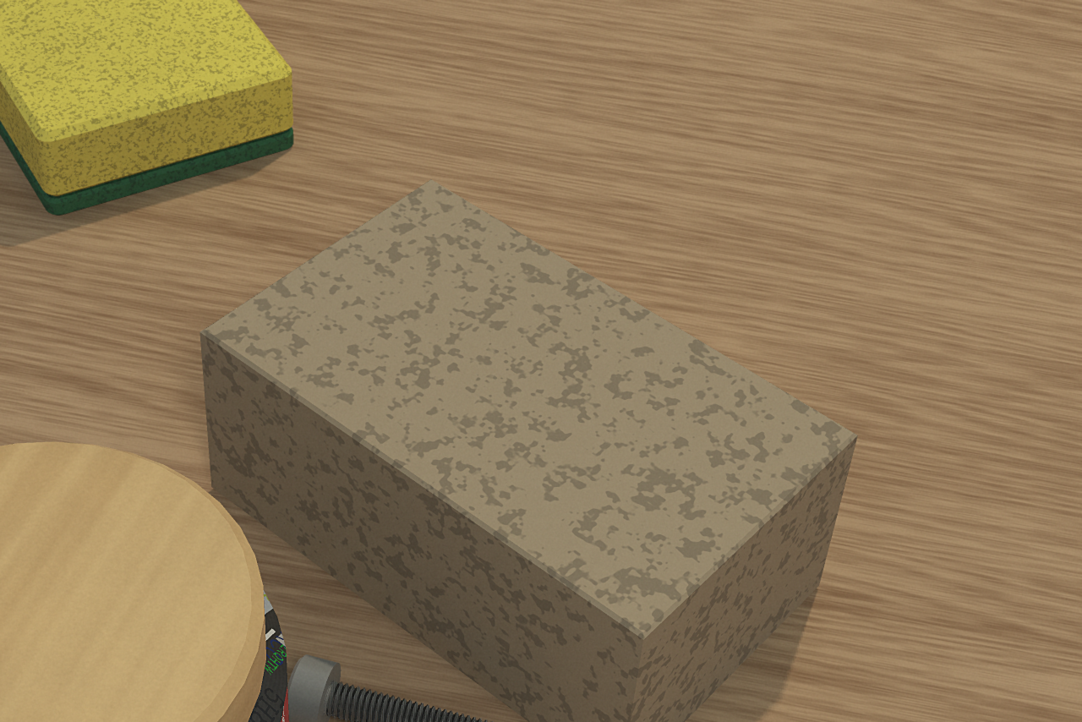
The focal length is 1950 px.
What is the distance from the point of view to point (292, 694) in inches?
16.02

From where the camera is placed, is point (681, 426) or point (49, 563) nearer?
point (49, 563)

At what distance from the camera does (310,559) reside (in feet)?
1.472

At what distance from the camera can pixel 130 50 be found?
54.1 cm

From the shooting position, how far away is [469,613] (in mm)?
414

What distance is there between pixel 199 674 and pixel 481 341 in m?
0.139

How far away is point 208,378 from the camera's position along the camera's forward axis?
436mm

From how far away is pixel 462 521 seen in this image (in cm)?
39.6

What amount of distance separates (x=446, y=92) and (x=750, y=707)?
232 millimetres

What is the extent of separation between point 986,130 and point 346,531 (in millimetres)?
259

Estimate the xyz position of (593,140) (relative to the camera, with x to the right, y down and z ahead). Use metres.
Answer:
(0.015, -0.064, 0.571)

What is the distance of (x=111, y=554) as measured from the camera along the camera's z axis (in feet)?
1.068

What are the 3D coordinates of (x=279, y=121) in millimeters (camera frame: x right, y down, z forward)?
(-74, -67, 549)

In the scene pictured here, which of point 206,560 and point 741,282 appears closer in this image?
point 206,560

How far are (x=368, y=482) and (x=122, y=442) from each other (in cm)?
8.8

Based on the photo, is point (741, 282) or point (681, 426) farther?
point (741, 282)

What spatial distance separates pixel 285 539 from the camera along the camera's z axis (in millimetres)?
452

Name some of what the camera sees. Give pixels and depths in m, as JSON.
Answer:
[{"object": "box", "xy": [521, 464], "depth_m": 0.405}]
